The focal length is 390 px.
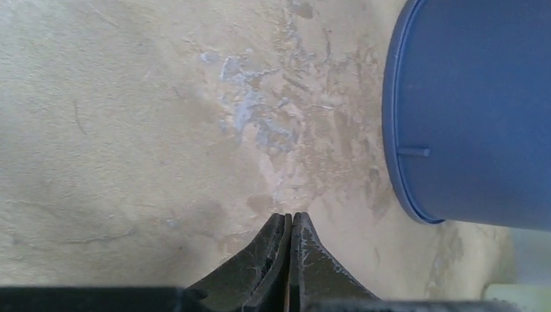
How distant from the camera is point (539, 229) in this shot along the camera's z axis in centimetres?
30.3

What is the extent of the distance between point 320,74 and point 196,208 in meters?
0.120

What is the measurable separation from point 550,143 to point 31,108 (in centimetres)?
28.7

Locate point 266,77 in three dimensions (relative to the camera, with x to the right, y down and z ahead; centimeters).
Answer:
(-0.5, -4.4, 21.8)

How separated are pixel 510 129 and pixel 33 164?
0.274 m

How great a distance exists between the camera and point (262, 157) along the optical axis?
0.725 feet

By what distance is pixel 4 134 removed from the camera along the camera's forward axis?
13.7cm

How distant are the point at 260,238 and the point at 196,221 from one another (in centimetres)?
8.8

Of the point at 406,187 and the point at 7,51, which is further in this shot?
the point at 406,187

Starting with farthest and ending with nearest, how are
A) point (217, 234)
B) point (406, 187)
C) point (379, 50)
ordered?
point (406, 187) → point (379, 50) → point (217, 234)

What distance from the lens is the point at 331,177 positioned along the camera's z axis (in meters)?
0.268

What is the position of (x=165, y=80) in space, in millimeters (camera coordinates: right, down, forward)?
(-48, -33, 176)

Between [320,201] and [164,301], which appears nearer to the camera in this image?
[164,301]

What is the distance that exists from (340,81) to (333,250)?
0.395 feet

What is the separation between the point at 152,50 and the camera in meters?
0.171

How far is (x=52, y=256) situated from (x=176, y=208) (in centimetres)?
5.2

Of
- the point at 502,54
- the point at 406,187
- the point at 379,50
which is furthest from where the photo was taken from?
the point at 406,187

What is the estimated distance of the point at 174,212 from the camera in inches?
7.26

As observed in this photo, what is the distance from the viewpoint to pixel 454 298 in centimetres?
47.1

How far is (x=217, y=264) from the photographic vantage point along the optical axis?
0.668 ft

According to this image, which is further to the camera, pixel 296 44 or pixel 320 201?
pixel 320 201

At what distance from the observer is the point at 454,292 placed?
0.470 meters

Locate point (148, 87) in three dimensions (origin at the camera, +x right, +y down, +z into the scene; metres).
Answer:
(-0.054, -0.029, 0.171)
